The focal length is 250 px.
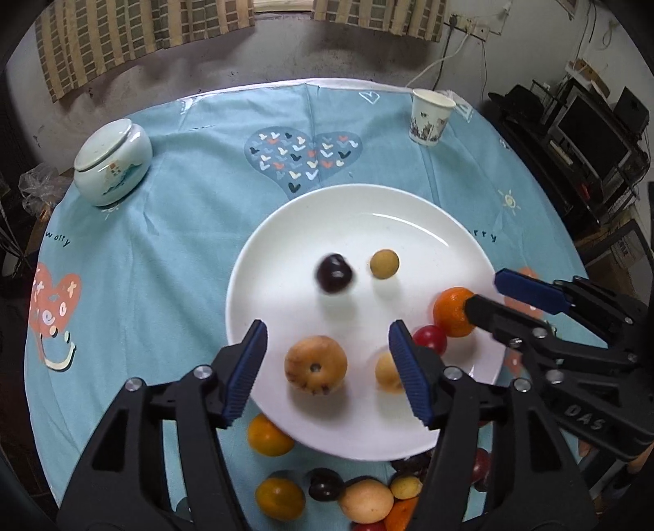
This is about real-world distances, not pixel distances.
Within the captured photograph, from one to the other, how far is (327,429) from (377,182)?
0.28 metres

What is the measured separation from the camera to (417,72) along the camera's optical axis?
2.622ft

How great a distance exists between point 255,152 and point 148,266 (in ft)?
0.66

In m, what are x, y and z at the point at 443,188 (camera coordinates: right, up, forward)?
(0.161, 0.099, 0.313)

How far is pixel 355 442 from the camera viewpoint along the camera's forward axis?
0.15m

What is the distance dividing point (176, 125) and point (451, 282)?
487 millimetres

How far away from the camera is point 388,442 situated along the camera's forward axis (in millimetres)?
151

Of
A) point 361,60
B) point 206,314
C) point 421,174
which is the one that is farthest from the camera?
point 361,60

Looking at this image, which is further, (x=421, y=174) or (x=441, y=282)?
(x=421, y=174)

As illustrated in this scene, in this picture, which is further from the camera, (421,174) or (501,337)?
(421,174)

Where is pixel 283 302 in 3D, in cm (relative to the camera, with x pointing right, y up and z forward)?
(-3.8, -3.8, 21.5)

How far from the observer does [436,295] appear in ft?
0.76

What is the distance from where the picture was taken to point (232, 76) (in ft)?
2.34

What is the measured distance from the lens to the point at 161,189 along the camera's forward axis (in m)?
0.27

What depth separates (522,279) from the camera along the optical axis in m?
0.13

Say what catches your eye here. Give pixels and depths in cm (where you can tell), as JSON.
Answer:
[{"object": "dark plum", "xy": [334, 272], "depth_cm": 20.7}, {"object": "pale yellow fruit", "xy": [386, 372], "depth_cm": 17.3}, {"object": "brownish-yellow fruit", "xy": [315, 364], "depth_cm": 16.3}, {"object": "red fruit", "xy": [431, 338], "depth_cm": 18.3}, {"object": "white plate", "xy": [368, 220], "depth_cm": 25.8}, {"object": "lidded ceramic jar", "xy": [112, 163]}]

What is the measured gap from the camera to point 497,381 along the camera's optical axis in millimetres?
196

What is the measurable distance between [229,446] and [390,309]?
0.19 meters
